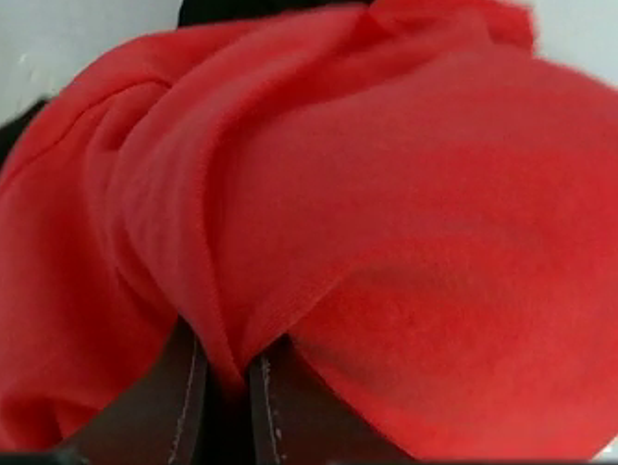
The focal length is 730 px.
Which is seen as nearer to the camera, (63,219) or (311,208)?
(311,208)

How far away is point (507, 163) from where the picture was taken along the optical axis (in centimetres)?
14.0

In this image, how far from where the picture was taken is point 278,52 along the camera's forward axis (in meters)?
0.146

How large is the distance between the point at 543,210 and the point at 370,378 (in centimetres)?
4.6

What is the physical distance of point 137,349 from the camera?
5.31 inches

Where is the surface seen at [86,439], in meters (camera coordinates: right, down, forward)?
(-0.025, 0.024, 0.080)

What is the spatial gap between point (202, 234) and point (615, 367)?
88 millimetres

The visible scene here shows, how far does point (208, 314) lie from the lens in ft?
0.349

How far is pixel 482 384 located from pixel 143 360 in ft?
0.206

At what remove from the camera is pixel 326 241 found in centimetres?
11.9

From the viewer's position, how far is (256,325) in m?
0.110

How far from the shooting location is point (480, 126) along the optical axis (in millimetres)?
141

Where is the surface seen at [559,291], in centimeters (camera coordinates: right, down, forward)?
(4.7, 1.1, 14.0)

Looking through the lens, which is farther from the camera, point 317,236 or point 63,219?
point 63,219

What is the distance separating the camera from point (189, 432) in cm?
8.4

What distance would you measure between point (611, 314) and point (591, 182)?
1.01 inches

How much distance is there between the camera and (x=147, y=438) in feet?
0.266

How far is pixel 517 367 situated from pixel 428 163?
41 mm

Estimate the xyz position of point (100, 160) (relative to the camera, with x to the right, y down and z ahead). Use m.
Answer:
(-0.043, -0.015, 0.146)

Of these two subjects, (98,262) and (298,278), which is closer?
(298,278)

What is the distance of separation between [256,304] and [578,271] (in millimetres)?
66
